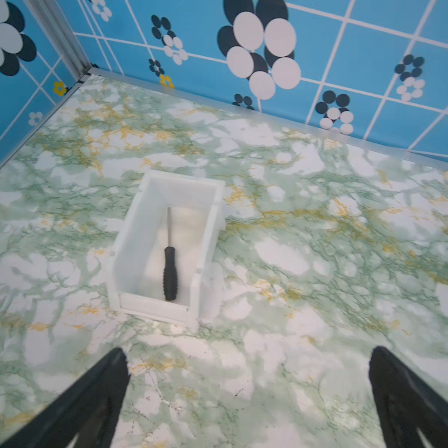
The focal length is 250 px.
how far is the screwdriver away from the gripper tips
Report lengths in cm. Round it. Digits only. 29
